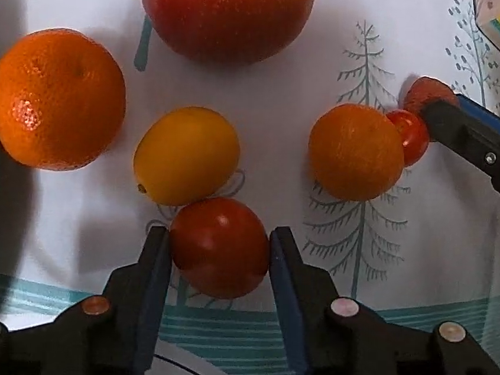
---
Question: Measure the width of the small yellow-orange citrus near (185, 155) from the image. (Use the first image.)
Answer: ~3.6 centimeters

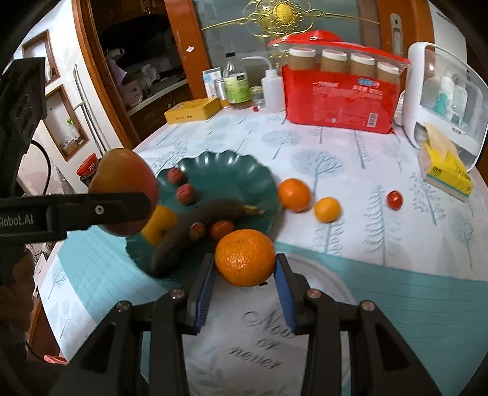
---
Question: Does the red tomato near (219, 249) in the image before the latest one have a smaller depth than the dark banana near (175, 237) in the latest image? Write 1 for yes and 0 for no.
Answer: 1

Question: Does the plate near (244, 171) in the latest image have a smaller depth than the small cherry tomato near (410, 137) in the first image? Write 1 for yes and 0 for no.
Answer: 0

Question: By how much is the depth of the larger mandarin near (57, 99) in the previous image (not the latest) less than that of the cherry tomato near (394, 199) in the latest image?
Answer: 11.3 centimeters

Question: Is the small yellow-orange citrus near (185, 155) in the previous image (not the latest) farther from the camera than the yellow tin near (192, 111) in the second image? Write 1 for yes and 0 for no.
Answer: 0

